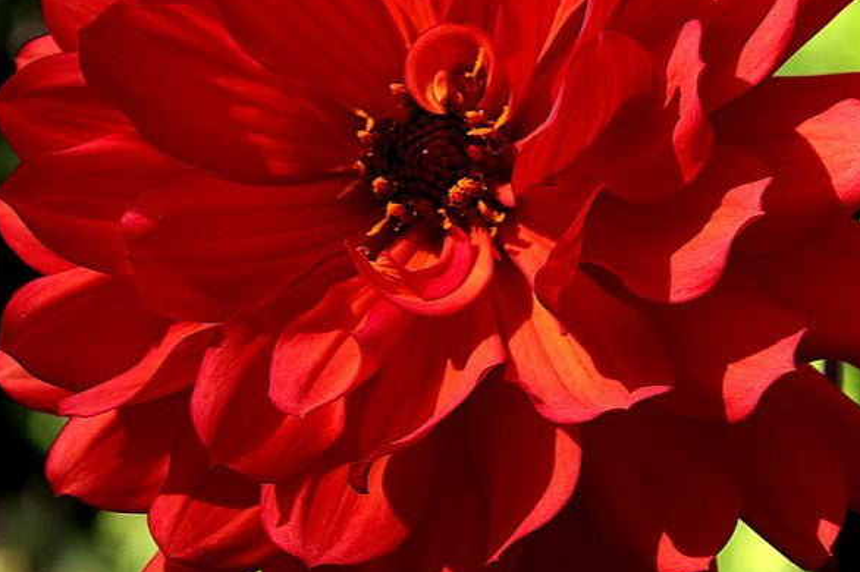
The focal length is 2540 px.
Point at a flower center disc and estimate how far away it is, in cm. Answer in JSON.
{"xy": [438, 143], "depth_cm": 30.8}
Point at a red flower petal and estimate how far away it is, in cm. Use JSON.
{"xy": [237, 239], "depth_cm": 28.8}
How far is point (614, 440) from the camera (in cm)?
28.1
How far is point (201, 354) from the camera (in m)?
0.284
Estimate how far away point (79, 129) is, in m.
0.288
